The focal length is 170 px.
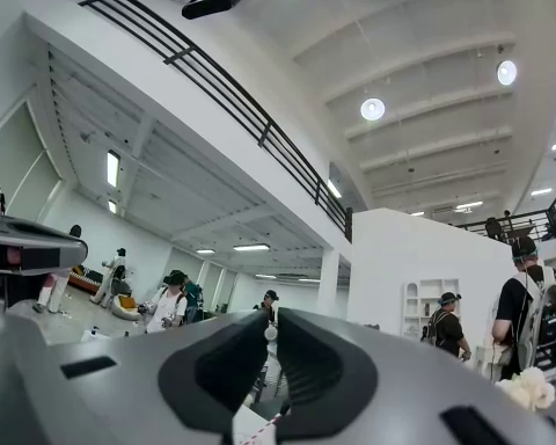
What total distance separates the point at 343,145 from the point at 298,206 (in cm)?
391.8

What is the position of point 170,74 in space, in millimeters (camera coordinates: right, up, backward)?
(-1067, 1492, -1278)

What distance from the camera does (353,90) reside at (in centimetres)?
419.4

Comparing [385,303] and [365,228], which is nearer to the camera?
[385,303]

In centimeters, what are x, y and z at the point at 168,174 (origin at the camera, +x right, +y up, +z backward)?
(-180.9, 80.0, -256.5)

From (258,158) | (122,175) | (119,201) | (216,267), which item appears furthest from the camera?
(216,267)

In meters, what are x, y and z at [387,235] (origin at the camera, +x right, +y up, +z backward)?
(2.503, -0.304, -3.653)

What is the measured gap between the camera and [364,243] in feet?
13.074

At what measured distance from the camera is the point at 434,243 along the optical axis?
111.33 inches

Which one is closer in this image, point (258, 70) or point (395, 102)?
point (258, 70)

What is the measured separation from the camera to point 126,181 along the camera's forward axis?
287.3 cm

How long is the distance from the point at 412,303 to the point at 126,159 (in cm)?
570.0

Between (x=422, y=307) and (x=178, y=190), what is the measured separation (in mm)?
4967

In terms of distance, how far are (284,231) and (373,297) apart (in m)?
2.347

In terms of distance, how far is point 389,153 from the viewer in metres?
5.655

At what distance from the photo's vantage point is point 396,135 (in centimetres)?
495.6

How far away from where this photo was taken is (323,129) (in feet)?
13.841

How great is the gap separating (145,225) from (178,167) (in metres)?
4.511

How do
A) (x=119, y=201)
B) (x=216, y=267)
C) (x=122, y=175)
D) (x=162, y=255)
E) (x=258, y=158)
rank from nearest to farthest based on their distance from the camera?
(x=258, y=158)
(x=122, y=175)
(x=119, y=201)
(x=162, y=255)
(x=216, y=267)

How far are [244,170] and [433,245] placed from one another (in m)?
3.745

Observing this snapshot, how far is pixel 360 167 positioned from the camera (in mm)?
6411

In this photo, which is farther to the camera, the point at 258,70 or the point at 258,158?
the point at 258,70

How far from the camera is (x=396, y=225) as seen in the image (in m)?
3.603
